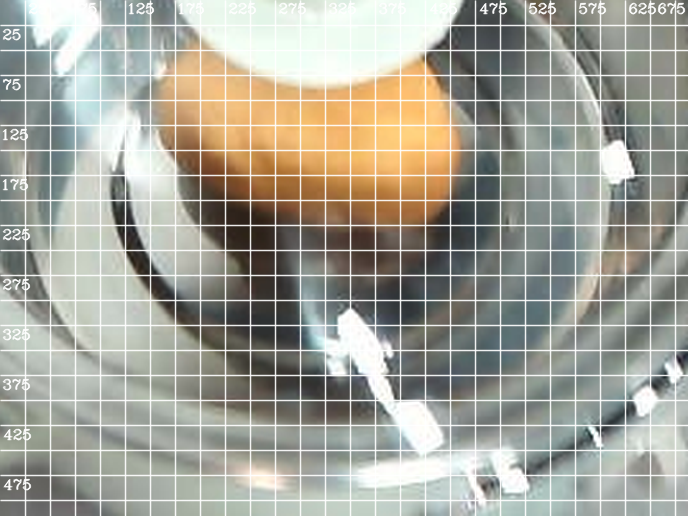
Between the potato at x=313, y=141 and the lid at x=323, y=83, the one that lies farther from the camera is the potato.
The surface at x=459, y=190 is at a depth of 40.1 centimetres.
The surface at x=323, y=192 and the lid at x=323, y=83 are 6.7 centimetres apart.
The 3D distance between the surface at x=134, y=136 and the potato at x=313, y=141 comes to 10.8 centimetres.
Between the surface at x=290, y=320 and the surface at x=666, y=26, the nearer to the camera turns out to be the surface at x=666, y=26.
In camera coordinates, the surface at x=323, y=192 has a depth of 33.2 centimetres.
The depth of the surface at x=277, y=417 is 26.6 centimetres.
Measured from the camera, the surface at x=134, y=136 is 39.8 centimetres away.
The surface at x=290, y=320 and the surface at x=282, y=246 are 2.7 centimetres apart.
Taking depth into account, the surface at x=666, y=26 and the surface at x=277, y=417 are 15.8 centimetres apart.
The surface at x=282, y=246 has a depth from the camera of 37.1 centimetres.
